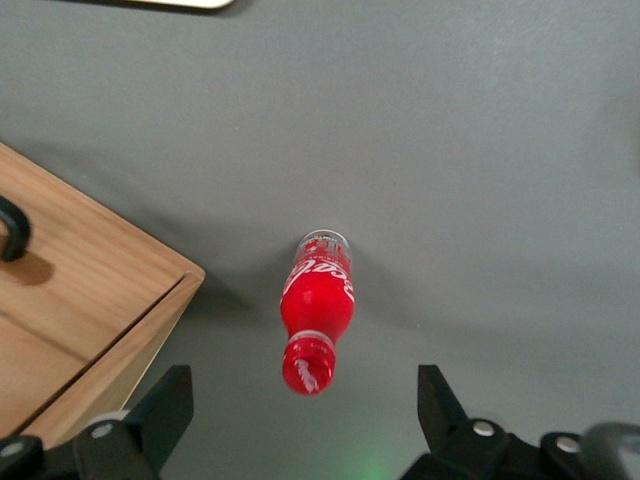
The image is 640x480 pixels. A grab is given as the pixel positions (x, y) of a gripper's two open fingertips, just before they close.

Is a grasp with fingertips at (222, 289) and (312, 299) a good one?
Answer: No

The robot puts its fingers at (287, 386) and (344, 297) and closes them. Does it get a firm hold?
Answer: Yes

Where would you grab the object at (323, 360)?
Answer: [[268, 338], [355, 347]]

